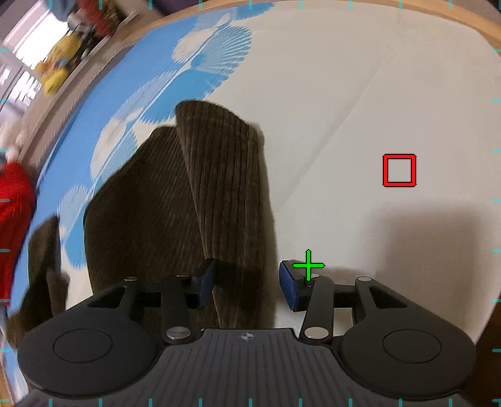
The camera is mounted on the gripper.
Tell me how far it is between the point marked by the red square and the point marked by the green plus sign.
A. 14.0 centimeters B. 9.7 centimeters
B
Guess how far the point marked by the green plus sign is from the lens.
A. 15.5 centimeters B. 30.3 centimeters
A
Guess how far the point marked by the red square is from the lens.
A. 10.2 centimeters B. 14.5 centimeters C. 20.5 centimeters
B
